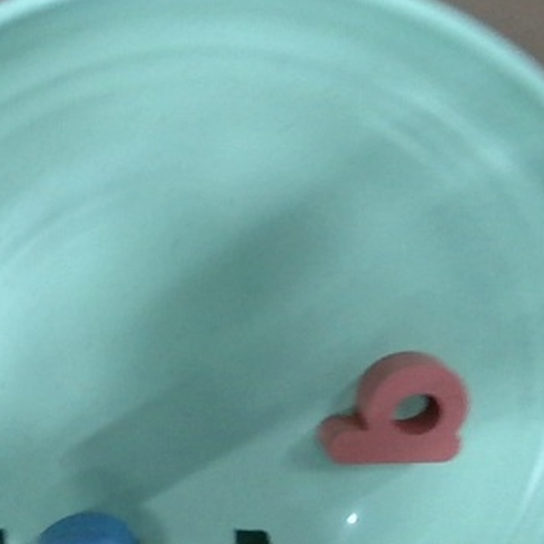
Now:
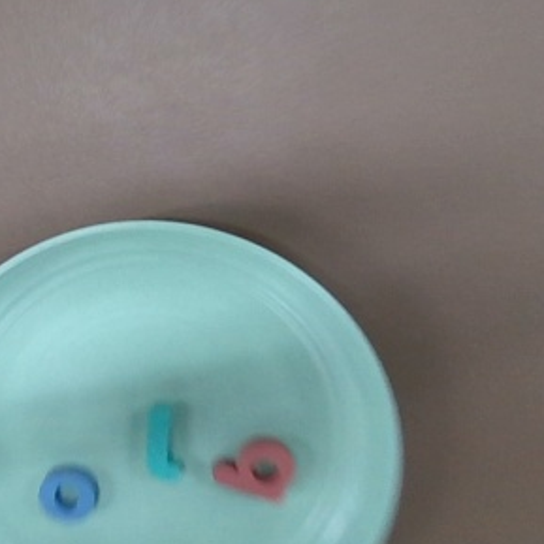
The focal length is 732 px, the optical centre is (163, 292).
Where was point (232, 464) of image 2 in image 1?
[354, 420]
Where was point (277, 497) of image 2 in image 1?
[453, 455]
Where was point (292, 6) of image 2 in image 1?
out of view
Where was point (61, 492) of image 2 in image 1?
out of view
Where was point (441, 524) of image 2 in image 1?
out of view
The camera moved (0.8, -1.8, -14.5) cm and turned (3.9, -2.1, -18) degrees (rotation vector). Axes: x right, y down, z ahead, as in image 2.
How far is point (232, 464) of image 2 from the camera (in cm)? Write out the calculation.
Same point in image 1: (354, 420)
Lens distortion: small
Without the rotation = (354, 420) rotated by (-3.9, 2.1, 18) degrees = (328, 531)
Parallax in x = 328 - 232 = 96 px
Pixels from centre = 328 - 163 = 165 px
Depth = (focal length · move right - pixels from centre · move ahead) / parallax = (732 · 0.8 - 165 · (-14.5)) / 96 = (585.6 - (-2392.5)) / 96 = 2978.1 / 96 = 31.0 cm
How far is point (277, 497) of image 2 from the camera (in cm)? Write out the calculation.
Same point in image 1: (453, 455)
Lens distortion: small
Without the rotation = (453, 455) rotated by (-3.9, 2.1, 18) degrees = (416, 600)
Parallax in x = 416 - 277 = 139 px
Pixels from centre = 416 - 163 = 253 px
Depth = (focal length · move right - pixels from centre · move ahead) / parallax = (732 · 0.8 - 253 · (-14.5)) / 139 = (585.6 - (-3668.5)) / 139 = 4254.1 / 139 = 30.6 cm
